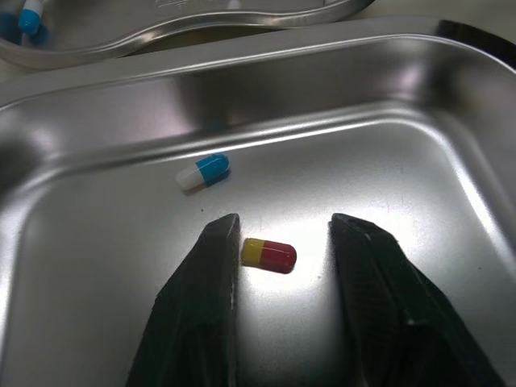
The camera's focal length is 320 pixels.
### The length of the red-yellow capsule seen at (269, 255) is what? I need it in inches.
0.7 inches.

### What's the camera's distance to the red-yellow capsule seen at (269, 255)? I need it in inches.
3.8 inches.

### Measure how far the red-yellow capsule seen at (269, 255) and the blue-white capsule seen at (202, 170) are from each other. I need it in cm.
3.7 centimeters.

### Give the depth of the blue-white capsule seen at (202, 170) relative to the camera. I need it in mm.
108 millimeters.

